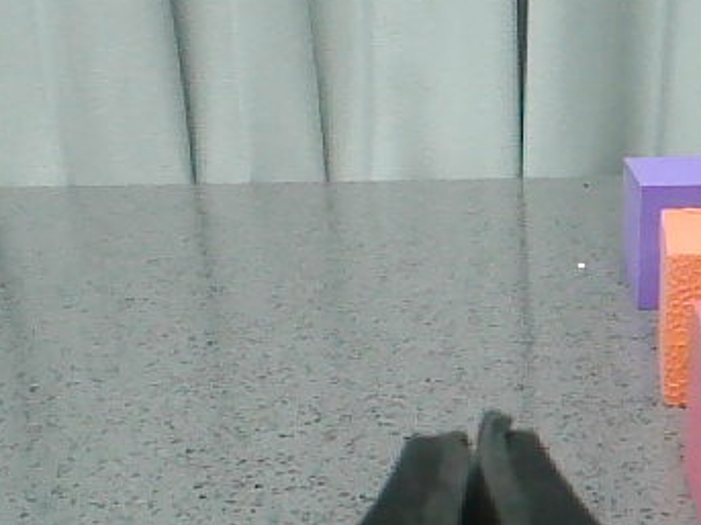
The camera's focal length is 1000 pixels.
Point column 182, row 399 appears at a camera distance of 40.7 centimetres.
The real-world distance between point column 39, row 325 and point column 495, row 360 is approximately 22.3 centimetres.
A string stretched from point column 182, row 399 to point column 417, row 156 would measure 37.3 centimetres.
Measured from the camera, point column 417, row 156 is 73.7 centimetres away.
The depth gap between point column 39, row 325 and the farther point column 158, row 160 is 26.3 centimetres.
